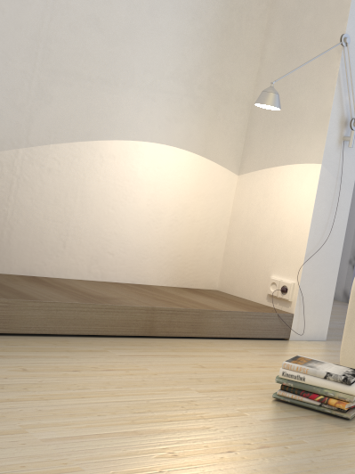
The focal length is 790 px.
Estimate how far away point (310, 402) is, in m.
3.25
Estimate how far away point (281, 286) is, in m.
4.86
